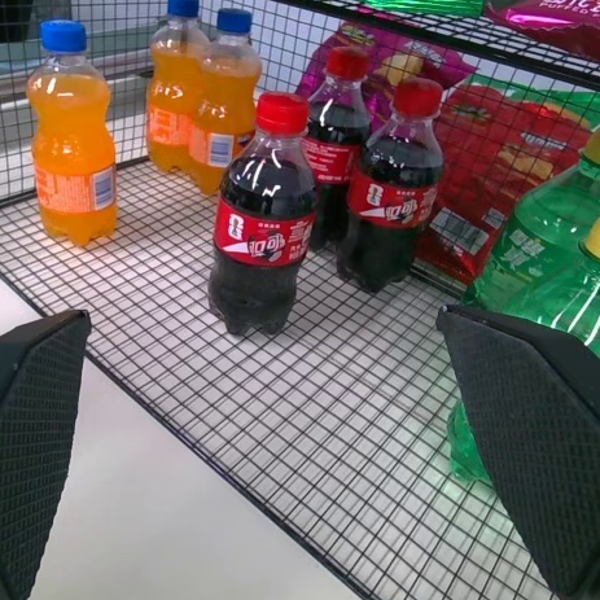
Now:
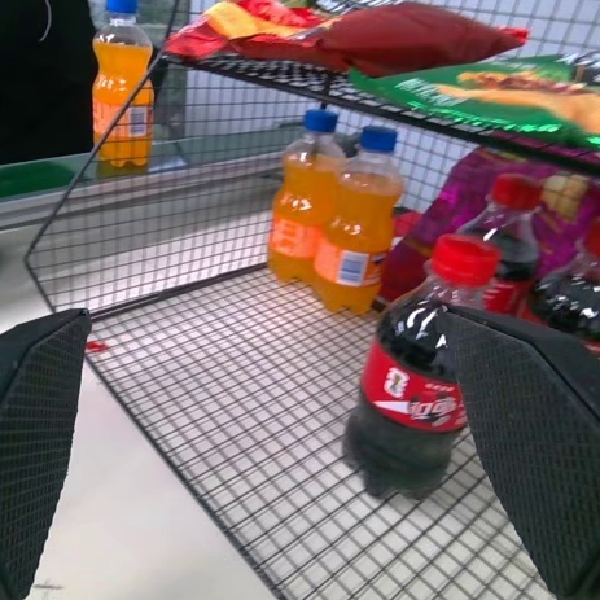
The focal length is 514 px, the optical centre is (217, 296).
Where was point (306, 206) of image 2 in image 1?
[177, 94]
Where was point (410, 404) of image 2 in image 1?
[248, 244]
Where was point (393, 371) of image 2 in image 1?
[232, 216]
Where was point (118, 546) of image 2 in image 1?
hidden
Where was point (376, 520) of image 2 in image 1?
[237, 352]
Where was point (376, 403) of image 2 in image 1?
[225, 249]
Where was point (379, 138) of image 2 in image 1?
[234, 19]
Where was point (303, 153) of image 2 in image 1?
[169, 40]
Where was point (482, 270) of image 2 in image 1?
[295, 119]
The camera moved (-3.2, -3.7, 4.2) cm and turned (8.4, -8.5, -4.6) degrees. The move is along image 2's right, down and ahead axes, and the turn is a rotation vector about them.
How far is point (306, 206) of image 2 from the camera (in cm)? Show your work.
In image 1: (177, 94)
Lens distortion: small
Without the rotation = (177, 94) rotated by (-8.4, 8.5, 4.6) degrees = (266, 177)
Parallax in x = 266 - 306 = -40 px
Pixels from centre = 266 - 217 = 49 px
Depth = (focal length · move right - pixels from centre · move ahead) / parallax = (514 · (-3.2) - 49 · 4.2) / (-40) = (-1644.8 - 205.8) / (-40) = -1850.6 / (-40) = 46.3 cm
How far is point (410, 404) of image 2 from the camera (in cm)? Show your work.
In image 1: (248, 244)
Lens distortion: small
Without the rotation = (248, 244) rotated by (-8.4, 8.5, 4.6) degrees = (327, 325)
Parallax in x = 327 - 410 = -83 px
Pixels from centre = 327 - 217 = 110 px
Depth = (focal length · move right - pixels from centre · move ahead) / parallax = (514 · (-3.2) - 110 · 4.2) / (-83) = (-1644.8 - 462) / (-83) = -2106.8 / (-83) = 25.4 cm
